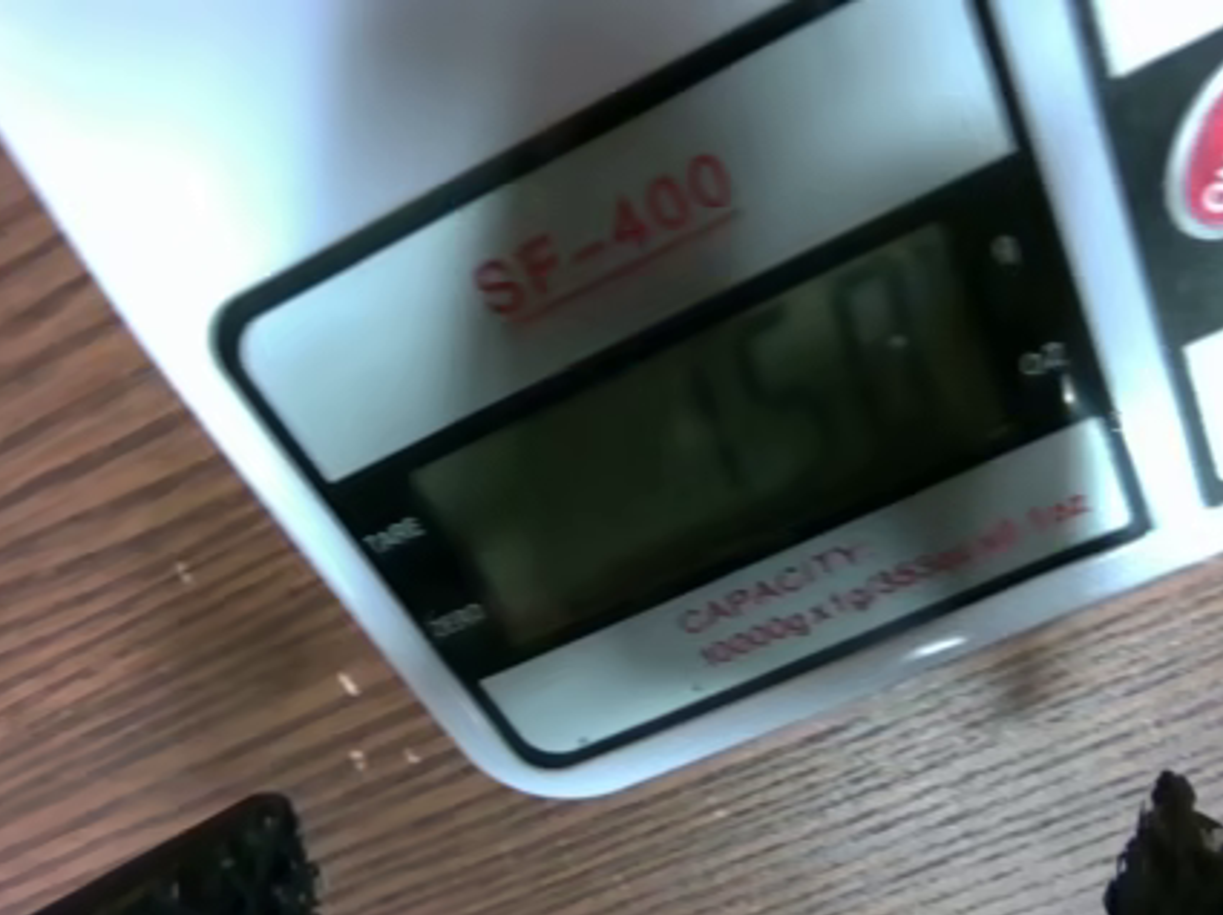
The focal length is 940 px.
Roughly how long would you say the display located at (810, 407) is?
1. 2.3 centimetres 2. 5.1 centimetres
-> 2
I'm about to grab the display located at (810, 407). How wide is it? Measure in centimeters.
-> 2.1 centimetres
